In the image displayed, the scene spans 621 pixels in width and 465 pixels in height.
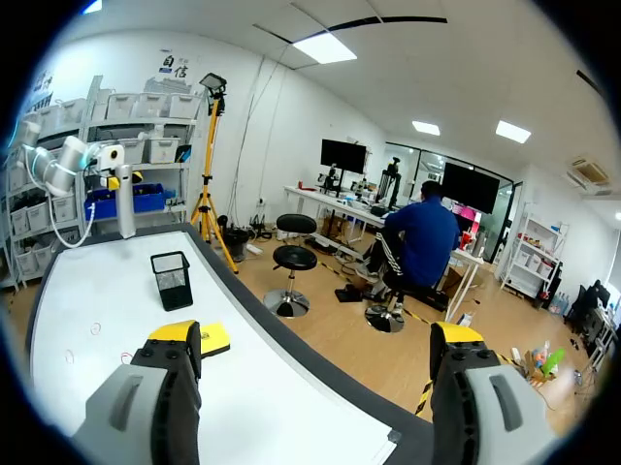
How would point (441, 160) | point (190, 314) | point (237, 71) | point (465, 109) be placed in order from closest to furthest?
point (190, 314) < point (237, 71) < point (465, 109) < point (441, 160)

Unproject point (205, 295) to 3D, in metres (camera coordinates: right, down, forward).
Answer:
(-0.252, 0.135, 0.406)

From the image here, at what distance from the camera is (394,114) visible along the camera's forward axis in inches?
140.43

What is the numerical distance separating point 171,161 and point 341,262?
2243 millimetres

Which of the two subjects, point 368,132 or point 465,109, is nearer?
point 465,109

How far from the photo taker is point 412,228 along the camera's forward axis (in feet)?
4.135

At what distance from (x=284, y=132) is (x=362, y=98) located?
175.4cm

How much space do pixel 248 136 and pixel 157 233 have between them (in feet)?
7.551

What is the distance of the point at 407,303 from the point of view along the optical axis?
189.3 centimetres

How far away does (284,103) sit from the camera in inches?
102.81

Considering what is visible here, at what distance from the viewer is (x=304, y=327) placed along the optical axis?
55.18 inches

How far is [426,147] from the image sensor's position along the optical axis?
182.69 inches

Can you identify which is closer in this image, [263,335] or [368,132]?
[263,335]

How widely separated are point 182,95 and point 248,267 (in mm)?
1898

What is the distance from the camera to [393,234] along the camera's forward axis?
1.479 metres

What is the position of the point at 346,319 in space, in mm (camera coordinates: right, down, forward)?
(255, 670, 1565)

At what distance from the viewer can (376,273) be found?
5.761 feet
